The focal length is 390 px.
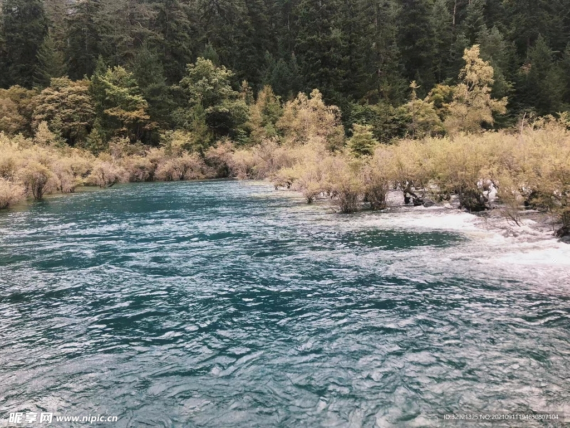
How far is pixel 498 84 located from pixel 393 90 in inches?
616

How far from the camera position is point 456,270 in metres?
12.1

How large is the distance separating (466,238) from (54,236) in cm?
1940

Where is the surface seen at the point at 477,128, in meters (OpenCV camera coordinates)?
(23.12, -10.27, 46.50)

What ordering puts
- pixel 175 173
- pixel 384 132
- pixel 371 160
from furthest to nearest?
pixel 175 173
pixel 384 132
pixel 371 160

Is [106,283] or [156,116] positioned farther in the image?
[156,116]

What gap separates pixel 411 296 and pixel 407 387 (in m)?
4.13

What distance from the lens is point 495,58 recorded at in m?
62.5

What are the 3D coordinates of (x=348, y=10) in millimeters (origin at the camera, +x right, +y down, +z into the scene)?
(12895, -41050, 78250)

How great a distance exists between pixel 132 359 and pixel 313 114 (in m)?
51.6

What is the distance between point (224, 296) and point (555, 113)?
63.6m

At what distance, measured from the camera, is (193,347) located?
7.88 m

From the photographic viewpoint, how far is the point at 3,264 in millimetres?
14227

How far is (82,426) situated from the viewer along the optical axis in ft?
18.4

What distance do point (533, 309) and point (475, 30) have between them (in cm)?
7687

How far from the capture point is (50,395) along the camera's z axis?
6.36 meters

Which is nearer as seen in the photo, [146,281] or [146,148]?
[146,281]

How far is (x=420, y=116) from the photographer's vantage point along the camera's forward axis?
5138cm

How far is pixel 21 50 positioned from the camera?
79.1 metres

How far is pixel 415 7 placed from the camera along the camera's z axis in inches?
2847

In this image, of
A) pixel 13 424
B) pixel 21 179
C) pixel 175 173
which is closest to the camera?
pixel 13 424

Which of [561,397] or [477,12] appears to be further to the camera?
[477,12]

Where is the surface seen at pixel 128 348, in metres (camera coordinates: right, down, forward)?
(-3.19, 2.73, 7.88)
